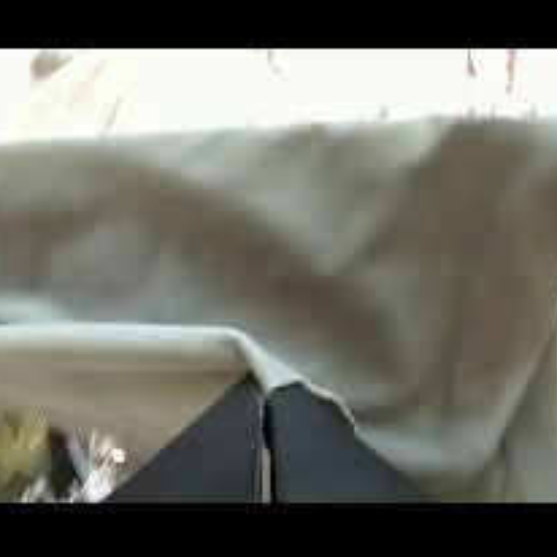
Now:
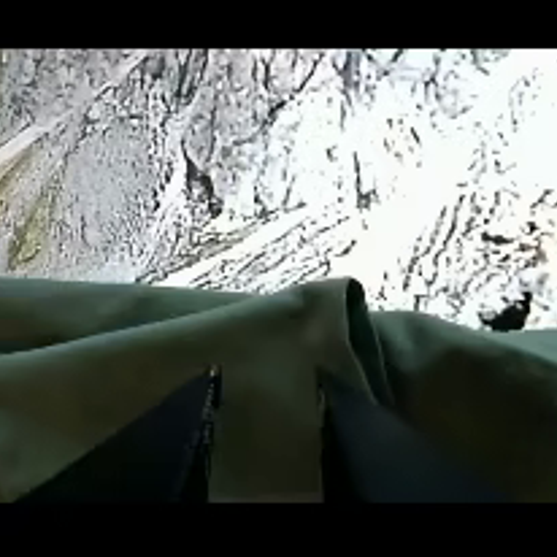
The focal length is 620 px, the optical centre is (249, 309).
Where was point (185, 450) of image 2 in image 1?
on the gripper
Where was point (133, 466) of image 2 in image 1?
on the gripper
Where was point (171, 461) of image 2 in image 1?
on the gripper
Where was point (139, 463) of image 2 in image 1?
on the gripper
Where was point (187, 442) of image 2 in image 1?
on the gripper
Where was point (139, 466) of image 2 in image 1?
on the gripper
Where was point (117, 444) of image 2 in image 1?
on the gripper
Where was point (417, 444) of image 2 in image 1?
on the gripper
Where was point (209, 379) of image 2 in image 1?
on the gripper
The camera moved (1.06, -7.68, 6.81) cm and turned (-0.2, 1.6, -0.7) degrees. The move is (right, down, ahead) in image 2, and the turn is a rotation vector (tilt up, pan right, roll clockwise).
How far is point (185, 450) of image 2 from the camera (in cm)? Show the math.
Same point in image 1: it moves with the camera, so can't triangulate
Estimated depth ≈ 12.0 cm
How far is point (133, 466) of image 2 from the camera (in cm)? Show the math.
Same point in image 1: it moves with the camera, so can't triangulate
Estimated depth ≈ 10.5 cm
